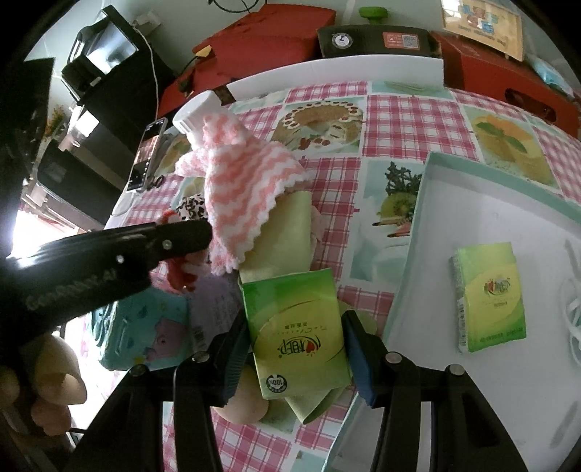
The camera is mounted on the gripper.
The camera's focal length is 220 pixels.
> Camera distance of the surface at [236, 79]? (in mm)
About 345 millimetres
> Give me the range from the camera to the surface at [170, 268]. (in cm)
About 12.8 centimetres
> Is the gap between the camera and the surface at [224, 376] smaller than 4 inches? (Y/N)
Y
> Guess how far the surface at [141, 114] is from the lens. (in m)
About 0.455 metres
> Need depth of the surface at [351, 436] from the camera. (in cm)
About 10.8 centimetres
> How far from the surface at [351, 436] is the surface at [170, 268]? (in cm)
About 16.3 centimetres
